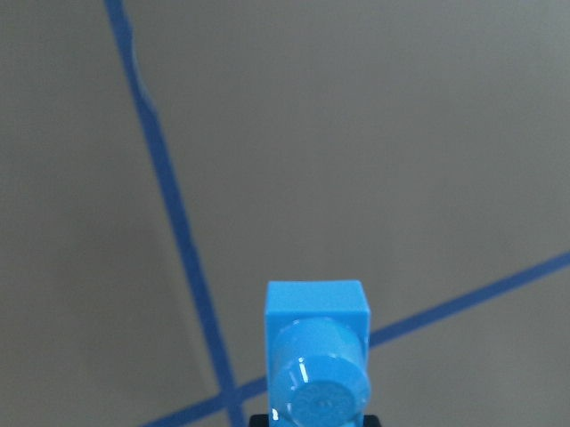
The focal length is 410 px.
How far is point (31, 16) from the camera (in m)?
0.21
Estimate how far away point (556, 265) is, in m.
0.30
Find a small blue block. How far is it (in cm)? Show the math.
Position in the image: (317, 320)
Opposite edges: (266, 354), (367, 353)
Span in the image = sqrt((367 - 266)^2 + (354 - 353)^2) = 101 px
True span: about 3.4 cm
Distance = focal length * true span / span in the image = 410 * 3.4 / 101 = 13.8 cm
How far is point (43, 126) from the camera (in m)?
0.22
